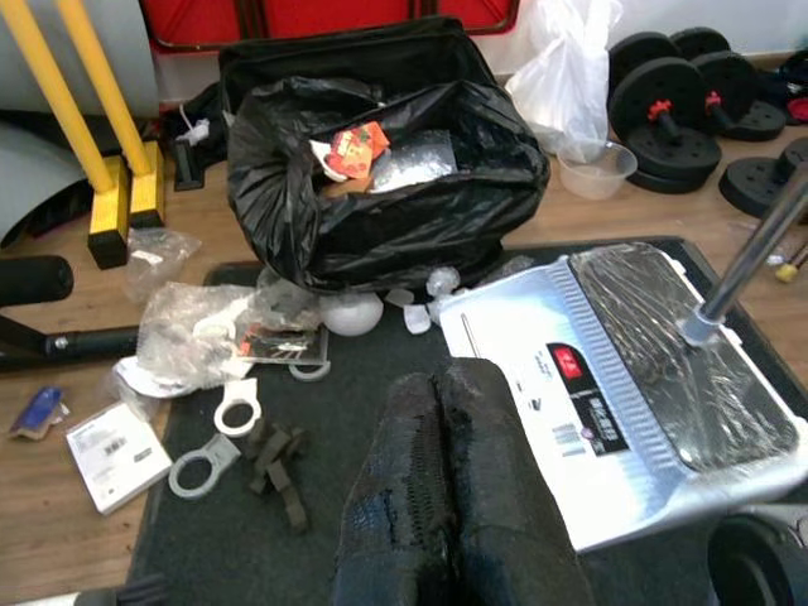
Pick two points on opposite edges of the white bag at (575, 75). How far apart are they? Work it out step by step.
Physical size ≈ 19.9 cm
Opposite edges: (518, 69), (607, 79)
Size in pixels = √((607 − 518)² + (79 − 69)²) = 90 px
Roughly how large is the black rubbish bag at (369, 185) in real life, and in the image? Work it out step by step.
Physical size ≈ 47.2 cm
Opposite edges: (229, 182), (543, 189)
Size in pixels = √((543 − 229)² + (189 − 182)²) = 314 px
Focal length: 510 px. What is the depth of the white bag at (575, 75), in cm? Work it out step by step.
Distance from the camera = focal length × physical size / size in pixels = 510 × 19.9 / 90 = 112.8 cm
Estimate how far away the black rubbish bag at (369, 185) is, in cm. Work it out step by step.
Distance from the camera = focal length × physical size / size in pixels = 510 × 47.2 / 314 = 76.7 cm
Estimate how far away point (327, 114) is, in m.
0.933
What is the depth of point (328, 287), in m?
0.746
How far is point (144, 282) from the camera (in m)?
0.864
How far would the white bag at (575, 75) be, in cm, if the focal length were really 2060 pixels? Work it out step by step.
Distance from the camera = focal length × physical size / size in pixels = 2060 × 19.9 / 90 = 455.5 cm
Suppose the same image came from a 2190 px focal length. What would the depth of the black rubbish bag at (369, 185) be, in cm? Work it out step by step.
Distance from the camera = focal length × physical size / size in pixels = 2190 × 47.2 / 314 = 329.2 cm
